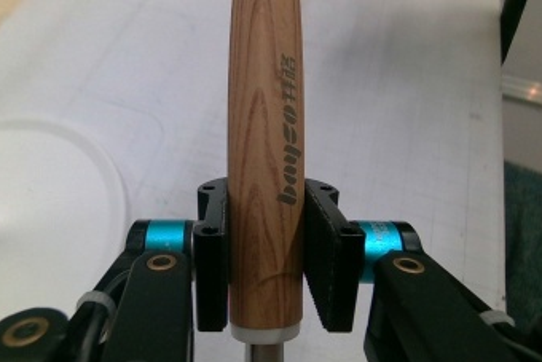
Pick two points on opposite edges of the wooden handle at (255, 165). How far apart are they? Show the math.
Real size ≈ 2.0 cm
Opposite edges: (228, 165), (303, 165)
Size in the image = 303 - 228 = 75 px
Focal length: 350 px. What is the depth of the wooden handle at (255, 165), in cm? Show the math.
Depth = focal length × real size / size in the image = 350 × 2.0 / 75 = 9.3 cm
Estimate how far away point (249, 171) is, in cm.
8.9
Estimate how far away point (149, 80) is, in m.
0.332
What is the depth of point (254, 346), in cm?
8.9
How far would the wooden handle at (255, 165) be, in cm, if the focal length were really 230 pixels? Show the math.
Depth = focal length × real size / size in the image = 230 × 2.0 / 75 = 6.1 cm
